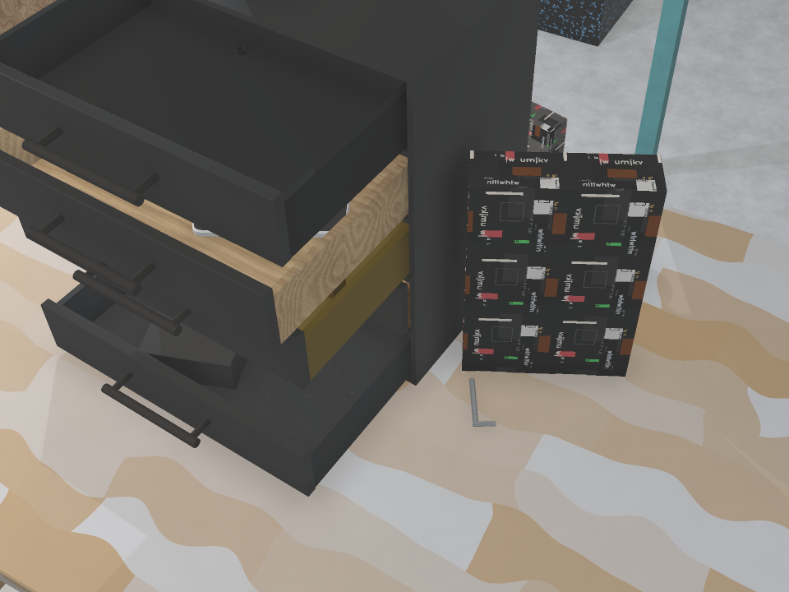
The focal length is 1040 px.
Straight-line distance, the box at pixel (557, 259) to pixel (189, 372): 43.6cm.
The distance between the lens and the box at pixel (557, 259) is 107.3cm.
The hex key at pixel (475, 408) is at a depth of 117.3cm.
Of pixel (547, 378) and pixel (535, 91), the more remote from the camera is pixel (535, 91).
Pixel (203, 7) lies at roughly 108.5cm from the camera.
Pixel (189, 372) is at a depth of 118.7cm.
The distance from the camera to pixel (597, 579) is 103.4cm.
